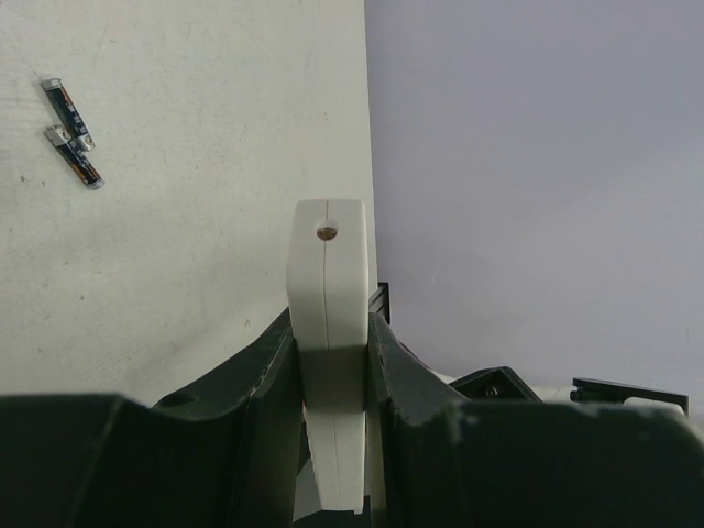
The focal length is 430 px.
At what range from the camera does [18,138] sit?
0.24 m

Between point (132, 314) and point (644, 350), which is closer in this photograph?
point (132, 314)

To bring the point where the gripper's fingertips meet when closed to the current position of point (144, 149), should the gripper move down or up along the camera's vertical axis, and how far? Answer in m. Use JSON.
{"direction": "up", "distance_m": 0.106}

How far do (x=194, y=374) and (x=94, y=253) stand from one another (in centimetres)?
14.4

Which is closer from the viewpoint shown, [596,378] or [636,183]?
[636,183]

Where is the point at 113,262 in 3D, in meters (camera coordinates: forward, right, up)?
(0.300, -0.165, 0.005)

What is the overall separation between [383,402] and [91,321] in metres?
0.28

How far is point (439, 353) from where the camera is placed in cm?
88.4

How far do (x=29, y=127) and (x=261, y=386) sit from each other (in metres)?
0.25

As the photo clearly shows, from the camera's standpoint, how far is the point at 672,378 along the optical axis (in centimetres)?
74.2

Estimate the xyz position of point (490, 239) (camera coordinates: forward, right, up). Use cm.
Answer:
(78.1, 25.3, 5.4)

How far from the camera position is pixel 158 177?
1.094 feet

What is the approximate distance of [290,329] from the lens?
0.390 ft

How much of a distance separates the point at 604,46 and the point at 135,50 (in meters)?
0.65

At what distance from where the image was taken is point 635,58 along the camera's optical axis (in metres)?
0.63

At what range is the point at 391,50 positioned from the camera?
74.5 centimetres

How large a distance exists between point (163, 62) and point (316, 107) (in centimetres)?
26.5

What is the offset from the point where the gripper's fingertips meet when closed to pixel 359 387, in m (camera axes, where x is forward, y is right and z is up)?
(-0.022, 0.008, -0.018)

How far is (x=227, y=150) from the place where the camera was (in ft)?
1.33

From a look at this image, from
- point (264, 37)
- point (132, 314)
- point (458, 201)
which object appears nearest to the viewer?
point (132, 314)

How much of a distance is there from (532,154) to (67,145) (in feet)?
2.20

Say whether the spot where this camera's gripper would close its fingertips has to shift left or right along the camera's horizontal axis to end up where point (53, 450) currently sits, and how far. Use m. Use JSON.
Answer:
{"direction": "left", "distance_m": 0.017}

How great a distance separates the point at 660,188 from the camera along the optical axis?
2.188 ft

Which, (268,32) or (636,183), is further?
(636,183)

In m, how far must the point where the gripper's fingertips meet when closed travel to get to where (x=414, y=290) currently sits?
0.73

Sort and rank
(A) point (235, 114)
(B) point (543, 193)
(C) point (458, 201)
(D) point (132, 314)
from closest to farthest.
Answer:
(D) point (132, 314)
(A) point (235, 114)
(B) point (543, 193)
(C) point (458, 201)

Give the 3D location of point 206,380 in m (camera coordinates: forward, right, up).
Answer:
(0.086, -0.029, -0.022)
